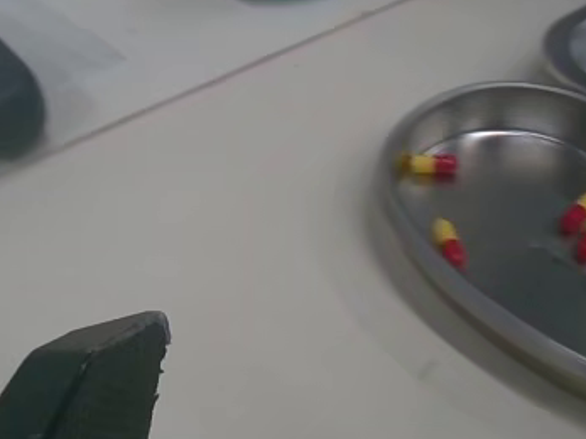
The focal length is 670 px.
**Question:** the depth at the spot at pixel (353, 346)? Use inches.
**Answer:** Roughly 8.3 in

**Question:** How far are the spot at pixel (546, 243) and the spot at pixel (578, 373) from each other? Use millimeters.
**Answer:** Roughly 74 mm

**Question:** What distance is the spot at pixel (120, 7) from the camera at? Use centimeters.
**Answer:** Roughly 41.4 cm

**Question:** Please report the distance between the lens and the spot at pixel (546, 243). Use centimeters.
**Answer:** Roughly 24.5 cm

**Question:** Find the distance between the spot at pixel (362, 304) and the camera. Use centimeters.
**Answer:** Roughly 22.5 cm

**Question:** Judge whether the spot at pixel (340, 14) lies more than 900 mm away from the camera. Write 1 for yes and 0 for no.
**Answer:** 0

